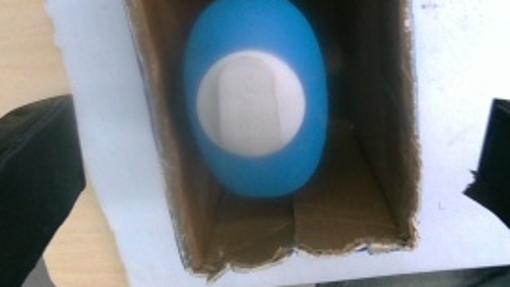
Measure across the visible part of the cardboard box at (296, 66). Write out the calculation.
Real size ≈ 9.8 cm
Edge pixels: (143, 74), (411, 61)
Size in the image = √((411 - 143)² + (74 - 61)²) = 268 px
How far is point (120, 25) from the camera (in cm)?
32.4
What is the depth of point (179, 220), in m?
0.167
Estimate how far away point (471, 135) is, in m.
0.311
